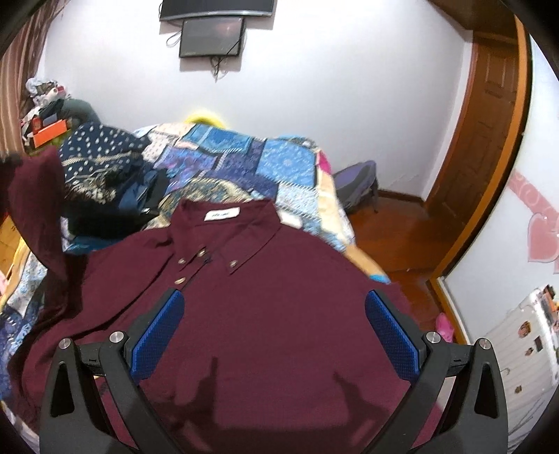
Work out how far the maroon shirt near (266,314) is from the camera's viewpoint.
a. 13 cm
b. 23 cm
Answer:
b
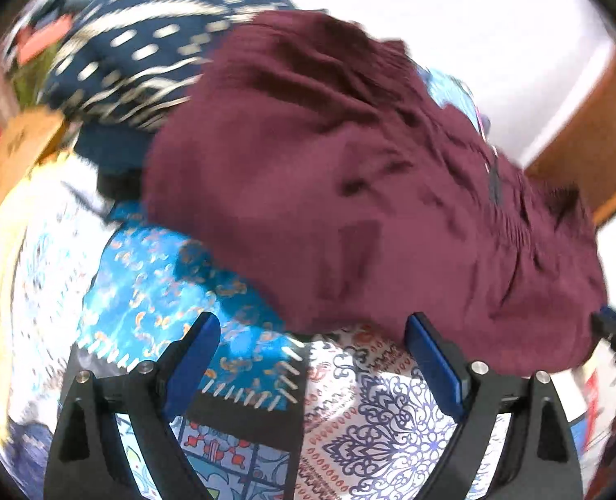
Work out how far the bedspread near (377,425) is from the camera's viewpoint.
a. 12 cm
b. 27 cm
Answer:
a
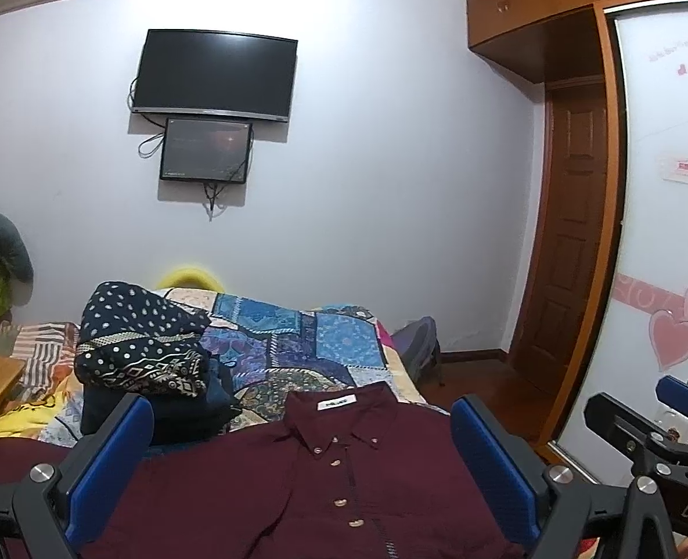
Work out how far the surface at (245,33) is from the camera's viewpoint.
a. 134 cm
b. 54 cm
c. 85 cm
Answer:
a
